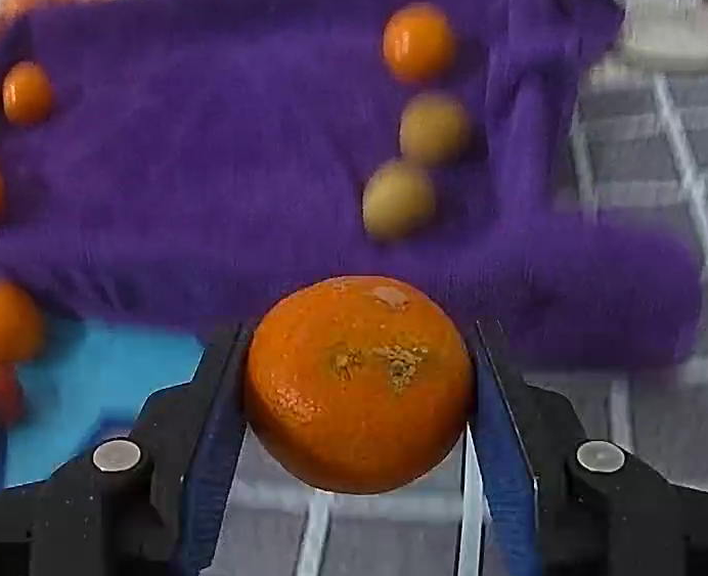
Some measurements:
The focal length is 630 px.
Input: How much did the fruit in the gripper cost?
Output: The photo doesn't show its price, so I can't tell.
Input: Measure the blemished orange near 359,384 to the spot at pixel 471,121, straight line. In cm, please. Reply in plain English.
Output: Around 18.2 centimeters, point to point.
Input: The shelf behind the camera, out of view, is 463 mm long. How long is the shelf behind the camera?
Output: 463 mm
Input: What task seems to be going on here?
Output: A gripper is picking up or moving an orange fruit.
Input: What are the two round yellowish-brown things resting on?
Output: A purple cloth
